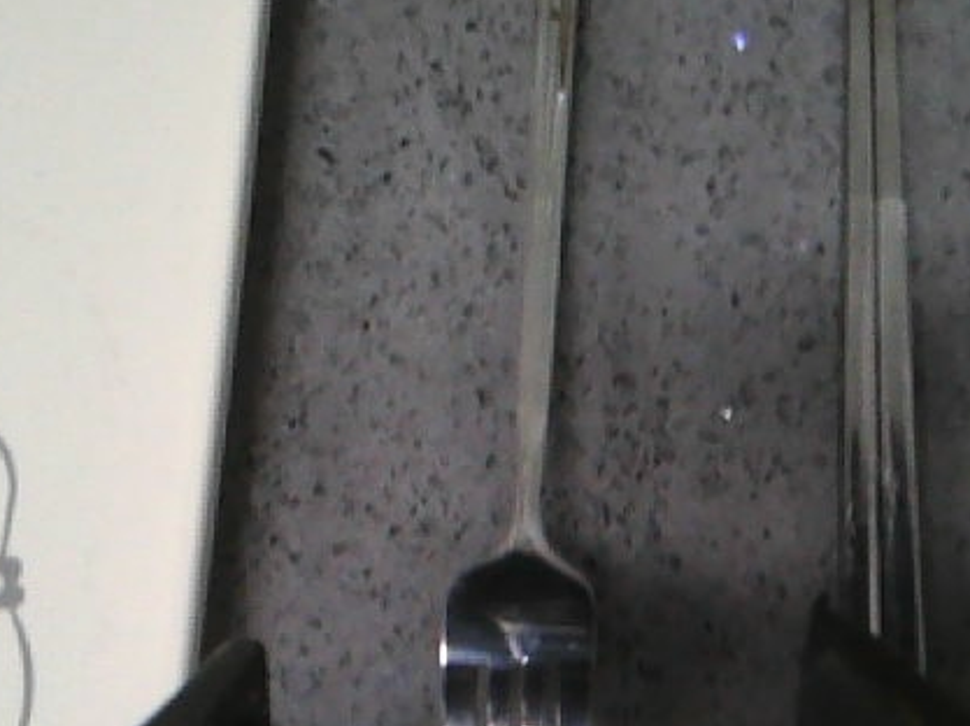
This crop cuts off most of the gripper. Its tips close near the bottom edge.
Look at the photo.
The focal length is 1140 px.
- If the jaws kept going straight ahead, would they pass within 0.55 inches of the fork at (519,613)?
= no
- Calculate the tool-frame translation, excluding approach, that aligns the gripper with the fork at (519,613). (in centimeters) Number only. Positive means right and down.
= [-0.3, 2.4]
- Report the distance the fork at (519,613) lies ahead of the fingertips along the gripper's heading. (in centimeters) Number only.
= 6.0
